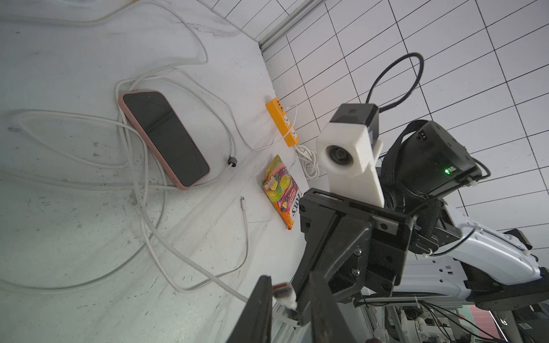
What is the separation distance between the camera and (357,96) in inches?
25.74

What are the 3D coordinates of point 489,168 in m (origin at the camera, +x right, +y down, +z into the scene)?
(0.586, -0.009, 0.542)

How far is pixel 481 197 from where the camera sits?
0.559 metres

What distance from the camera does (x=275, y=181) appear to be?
19.61 inches

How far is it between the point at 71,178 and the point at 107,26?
0.225 m

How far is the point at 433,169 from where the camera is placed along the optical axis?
18.0 cm

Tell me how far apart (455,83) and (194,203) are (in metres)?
0.730

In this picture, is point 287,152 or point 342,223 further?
point 287,152

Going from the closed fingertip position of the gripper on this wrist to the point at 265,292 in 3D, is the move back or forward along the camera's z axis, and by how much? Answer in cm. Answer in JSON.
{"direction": "back", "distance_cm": 1.8}

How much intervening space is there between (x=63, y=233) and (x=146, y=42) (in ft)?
0.986

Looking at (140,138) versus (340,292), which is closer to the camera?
(340,292)

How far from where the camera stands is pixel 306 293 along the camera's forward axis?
5.23 inches

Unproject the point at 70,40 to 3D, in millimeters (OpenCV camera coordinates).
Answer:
(-266, -154, 242)

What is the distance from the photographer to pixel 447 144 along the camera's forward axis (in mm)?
175

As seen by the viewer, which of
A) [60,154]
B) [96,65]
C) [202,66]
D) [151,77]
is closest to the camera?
[60,154]

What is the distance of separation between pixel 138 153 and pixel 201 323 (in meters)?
0.244

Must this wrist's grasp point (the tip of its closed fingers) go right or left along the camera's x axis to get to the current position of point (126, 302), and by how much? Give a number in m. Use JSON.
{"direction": "left", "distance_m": 0.175}

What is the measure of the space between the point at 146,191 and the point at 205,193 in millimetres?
109

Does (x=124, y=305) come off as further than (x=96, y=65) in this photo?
No

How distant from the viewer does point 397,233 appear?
0.493 feet

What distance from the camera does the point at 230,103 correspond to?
18.81 inches

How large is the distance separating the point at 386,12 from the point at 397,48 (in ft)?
0.351

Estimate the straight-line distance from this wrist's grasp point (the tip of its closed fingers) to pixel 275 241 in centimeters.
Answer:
39.6

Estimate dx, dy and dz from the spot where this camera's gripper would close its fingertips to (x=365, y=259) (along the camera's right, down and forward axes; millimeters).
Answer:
(66, 14, 56)

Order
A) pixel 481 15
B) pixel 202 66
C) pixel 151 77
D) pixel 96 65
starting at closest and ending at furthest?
pixel 96 65 < pixel 151 77 < pixel 202 66 < pixel 481 15

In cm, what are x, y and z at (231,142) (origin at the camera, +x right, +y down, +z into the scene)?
(-11.4, -6.3, 44.2)

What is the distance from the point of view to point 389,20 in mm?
584
